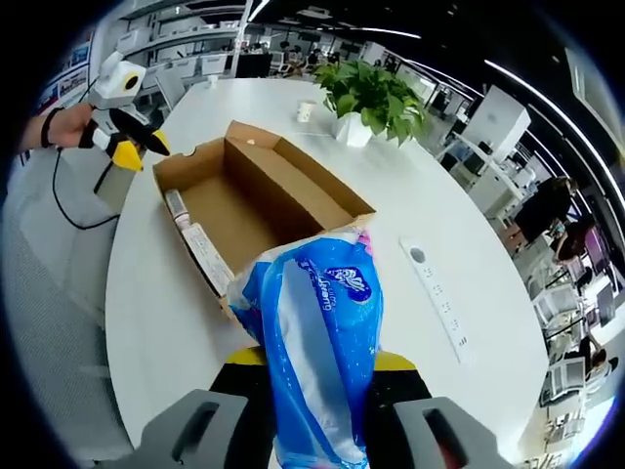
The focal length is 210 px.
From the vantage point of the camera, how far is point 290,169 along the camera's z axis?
1.307 feet

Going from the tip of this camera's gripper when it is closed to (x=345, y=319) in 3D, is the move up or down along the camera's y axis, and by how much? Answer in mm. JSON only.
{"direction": "up", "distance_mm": 28}

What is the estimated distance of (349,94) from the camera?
41.6 centimetres

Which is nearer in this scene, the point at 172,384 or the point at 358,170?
the point at 172,384

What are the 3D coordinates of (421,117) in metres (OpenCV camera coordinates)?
(0.307, -0.405, 0.478)

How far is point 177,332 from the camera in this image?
0.210 metres

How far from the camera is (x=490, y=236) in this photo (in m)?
0.607

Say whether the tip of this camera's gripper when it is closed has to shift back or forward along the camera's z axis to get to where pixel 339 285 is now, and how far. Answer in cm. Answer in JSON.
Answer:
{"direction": "back", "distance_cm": 4.4}

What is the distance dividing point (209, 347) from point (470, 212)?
0.893 meters

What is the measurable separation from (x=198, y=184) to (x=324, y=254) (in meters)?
0.391

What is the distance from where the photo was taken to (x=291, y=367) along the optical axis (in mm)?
68

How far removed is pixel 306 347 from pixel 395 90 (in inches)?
24.79

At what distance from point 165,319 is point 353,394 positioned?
0.274m

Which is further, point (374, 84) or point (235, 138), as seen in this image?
point (374, 84)

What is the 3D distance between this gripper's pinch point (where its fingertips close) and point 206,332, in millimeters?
195

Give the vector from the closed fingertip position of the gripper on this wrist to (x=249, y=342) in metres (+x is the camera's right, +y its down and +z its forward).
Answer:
(-0.103, 0.064, 0.110)

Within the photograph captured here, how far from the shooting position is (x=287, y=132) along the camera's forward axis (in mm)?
575

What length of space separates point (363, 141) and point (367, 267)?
0.653 m

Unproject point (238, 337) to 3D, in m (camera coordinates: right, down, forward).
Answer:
(-0.106, 0.113, 0.236)

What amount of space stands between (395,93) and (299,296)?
60.9 centimetres

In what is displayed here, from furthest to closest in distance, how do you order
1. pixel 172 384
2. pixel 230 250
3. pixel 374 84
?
pixel 374 84 → pixel 230 250 → pixel 172 384

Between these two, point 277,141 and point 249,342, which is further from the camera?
point 277,141

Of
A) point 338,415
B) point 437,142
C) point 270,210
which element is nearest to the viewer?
point 338,415

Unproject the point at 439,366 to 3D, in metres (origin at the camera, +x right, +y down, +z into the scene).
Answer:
(0.211, 0.206, 0.277)

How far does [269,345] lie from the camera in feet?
0.239

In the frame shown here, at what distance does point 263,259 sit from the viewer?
9.7 cm

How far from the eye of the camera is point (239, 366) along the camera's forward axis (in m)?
0.073
